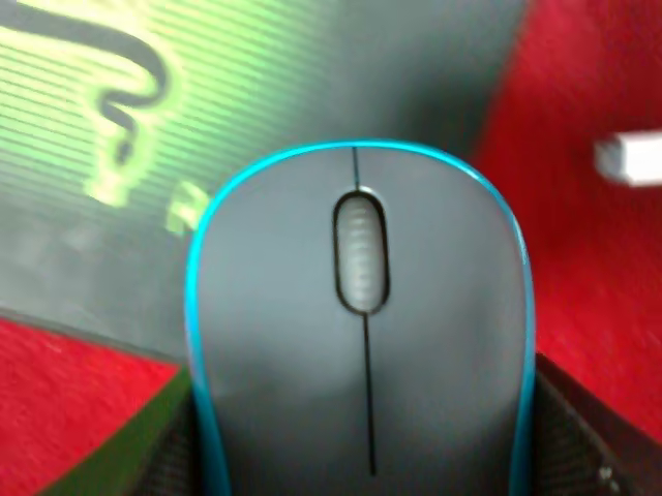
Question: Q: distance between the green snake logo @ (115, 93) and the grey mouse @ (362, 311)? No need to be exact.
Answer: approx. 145mm

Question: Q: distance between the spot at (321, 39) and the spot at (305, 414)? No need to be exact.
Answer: approx. 144mm

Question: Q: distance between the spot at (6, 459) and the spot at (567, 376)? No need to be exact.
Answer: approx. 226mm

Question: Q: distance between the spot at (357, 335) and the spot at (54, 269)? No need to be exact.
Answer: approx. 164mm

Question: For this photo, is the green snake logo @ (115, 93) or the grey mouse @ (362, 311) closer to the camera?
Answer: the grey mouse

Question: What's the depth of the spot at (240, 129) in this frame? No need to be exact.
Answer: approx. 212mm

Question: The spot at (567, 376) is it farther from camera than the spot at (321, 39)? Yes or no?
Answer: no

